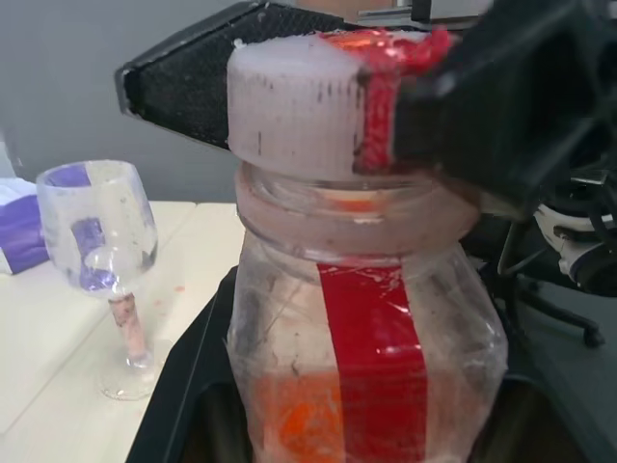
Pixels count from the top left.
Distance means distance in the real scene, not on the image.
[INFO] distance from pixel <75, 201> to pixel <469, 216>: 23.3cm
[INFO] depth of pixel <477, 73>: 5.5cm
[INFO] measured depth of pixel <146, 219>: 27.0cm
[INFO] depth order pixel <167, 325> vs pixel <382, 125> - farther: pixel <167, 325>
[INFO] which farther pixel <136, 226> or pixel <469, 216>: pixel <136, 226>
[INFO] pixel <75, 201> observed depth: 22.8cm
